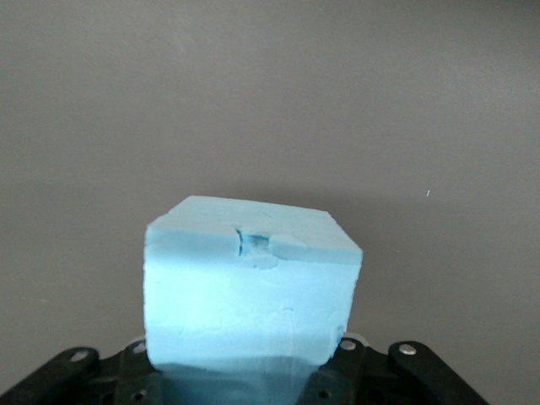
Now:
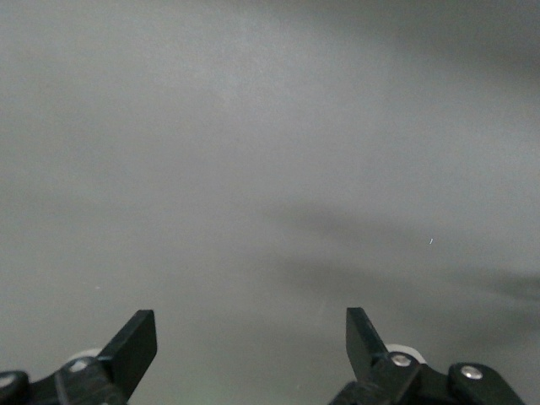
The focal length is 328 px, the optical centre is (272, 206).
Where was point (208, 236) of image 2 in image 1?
hidden
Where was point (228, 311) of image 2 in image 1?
hidden
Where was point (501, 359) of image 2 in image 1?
[501, 306]
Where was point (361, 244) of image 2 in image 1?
[354, 205]
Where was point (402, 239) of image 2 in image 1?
[397, 194]
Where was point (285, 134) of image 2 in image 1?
[257, 84]
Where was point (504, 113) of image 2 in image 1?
[497, 41]
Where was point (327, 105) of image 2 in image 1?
[304, 44]
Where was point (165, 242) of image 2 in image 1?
[124, 233]
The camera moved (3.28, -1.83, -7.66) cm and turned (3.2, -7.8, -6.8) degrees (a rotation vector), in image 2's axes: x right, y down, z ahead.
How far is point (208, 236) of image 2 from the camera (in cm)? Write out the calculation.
Same point in image 1: hidden, so can't triangulate
Depth ≈ 52.0 cm
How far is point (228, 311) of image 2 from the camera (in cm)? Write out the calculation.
Same point in image 1: hidden, so can't triangulate
Depth ≈ 54.7 cm
